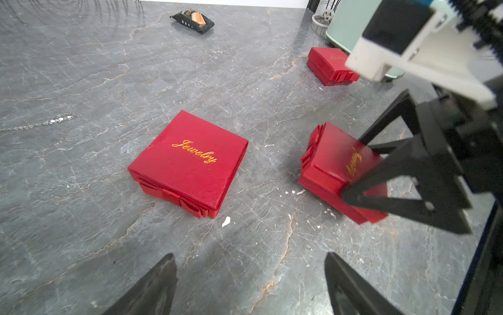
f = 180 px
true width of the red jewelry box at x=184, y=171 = 8.4 centimetres.
